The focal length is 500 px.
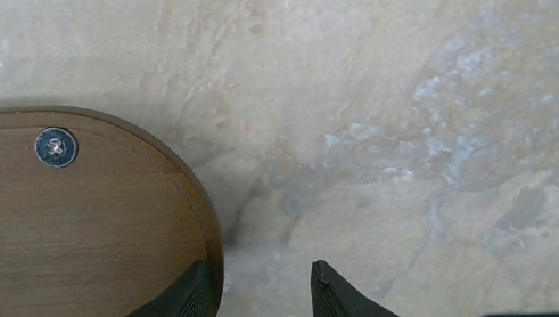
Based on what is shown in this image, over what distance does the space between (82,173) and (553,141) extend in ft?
0.550

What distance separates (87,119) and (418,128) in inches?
4.42

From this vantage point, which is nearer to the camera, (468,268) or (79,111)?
(79,111)

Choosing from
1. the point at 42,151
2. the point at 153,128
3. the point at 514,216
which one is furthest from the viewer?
the point at 514,216

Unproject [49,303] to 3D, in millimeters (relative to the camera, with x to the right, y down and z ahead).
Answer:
(-75, 47, 160)

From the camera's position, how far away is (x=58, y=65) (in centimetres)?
15.9

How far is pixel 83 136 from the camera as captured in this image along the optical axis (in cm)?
14.5

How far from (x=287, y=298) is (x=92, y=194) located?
0.083 m

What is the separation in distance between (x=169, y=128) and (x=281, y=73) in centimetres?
4.3

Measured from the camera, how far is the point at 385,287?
19.4cm

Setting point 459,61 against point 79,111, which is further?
point 459,61

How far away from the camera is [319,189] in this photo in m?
0.180

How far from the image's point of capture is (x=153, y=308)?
10.2 cm

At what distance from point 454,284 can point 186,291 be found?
0.125m

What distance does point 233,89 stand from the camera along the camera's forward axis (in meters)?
0.168

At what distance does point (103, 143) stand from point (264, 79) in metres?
0.057

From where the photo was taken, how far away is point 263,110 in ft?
0.559

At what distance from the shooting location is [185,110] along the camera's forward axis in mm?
167

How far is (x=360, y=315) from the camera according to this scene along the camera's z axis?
9.6 centimetres

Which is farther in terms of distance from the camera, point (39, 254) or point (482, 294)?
point (482, 294)

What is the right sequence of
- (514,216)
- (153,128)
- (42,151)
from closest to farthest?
(42,151) → (153,128) → (514,216)

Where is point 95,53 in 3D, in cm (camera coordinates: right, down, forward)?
(-6.0, -3.4, 15.9)

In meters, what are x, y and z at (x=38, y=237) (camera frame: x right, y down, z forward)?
(-0.076, 0.025, 0.154)
